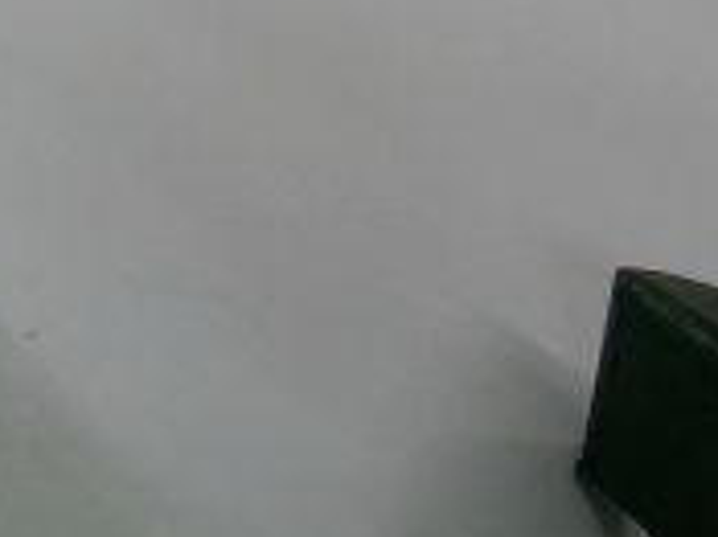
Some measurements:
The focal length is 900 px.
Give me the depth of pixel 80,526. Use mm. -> 93
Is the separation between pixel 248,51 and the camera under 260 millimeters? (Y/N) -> Y
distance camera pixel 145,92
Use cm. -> 12.1
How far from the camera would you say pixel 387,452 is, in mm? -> 104
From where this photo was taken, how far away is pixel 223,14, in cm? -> 13.0
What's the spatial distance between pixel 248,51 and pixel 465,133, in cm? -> 3.2
